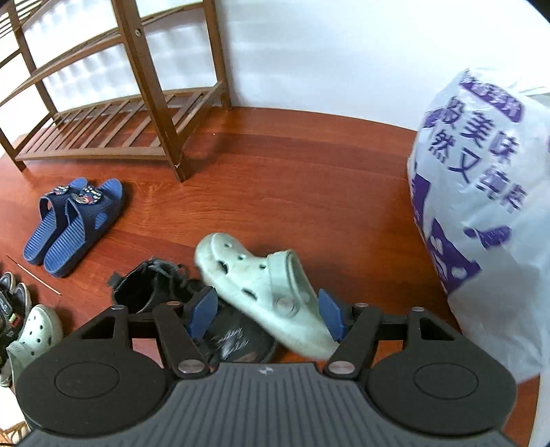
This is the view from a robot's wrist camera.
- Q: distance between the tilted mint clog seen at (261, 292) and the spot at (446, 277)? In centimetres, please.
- Roughly 18.0cm in a straight line.
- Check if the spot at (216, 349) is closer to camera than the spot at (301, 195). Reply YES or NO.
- YES
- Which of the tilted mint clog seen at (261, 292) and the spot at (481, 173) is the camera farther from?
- That would be the tilted mint clog seen at (261, 292).
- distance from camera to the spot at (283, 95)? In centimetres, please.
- Its depth is about 47.1cm.
